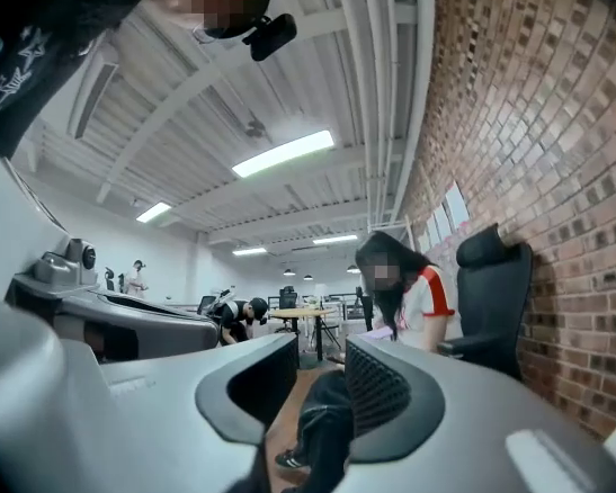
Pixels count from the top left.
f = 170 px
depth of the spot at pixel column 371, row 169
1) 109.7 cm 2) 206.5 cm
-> 2
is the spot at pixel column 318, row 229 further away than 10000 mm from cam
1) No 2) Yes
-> 1
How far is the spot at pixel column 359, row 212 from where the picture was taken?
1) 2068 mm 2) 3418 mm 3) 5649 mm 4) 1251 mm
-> 2
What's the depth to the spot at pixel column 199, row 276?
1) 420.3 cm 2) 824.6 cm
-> 1
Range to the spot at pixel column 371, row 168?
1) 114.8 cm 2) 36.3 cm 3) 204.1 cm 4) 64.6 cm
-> 3
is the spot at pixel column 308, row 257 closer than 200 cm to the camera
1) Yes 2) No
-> 2
